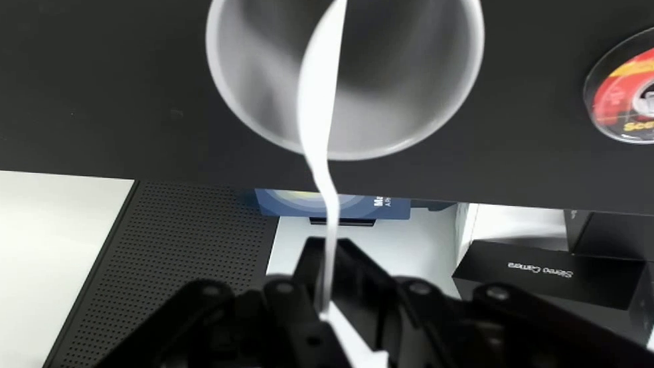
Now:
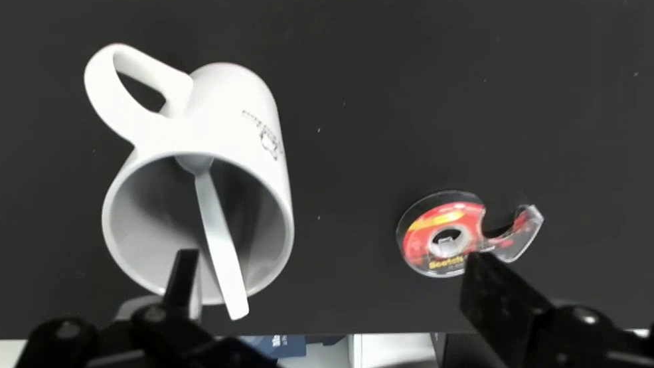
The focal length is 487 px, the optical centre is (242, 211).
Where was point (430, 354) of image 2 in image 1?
[559, 231]
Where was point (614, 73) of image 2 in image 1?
out of view
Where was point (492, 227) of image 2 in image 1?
out of view
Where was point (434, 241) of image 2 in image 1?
[642, 94]
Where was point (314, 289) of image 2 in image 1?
[450, 149]
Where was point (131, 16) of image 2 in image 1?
out of view
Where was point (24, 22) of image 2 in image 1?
out of view
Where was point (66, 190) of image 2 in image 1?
[159, 9]
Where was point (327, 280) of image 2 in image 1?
[469, 139]
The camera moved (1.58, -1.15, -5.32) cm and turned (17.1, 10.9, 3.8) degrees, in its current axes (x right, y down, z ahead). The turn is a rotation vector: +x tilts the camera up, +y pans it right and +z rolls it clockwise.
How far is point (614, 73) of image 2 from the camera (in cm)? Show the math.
Same point in image 1: out of view, so can't triangulate
Estimated depth ≈ 28.7 cm
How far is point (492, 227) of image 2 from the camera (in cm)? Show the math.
Same point in image 1: out of view, so can't triangulate
Estimated depth ≈ 35.1 cm
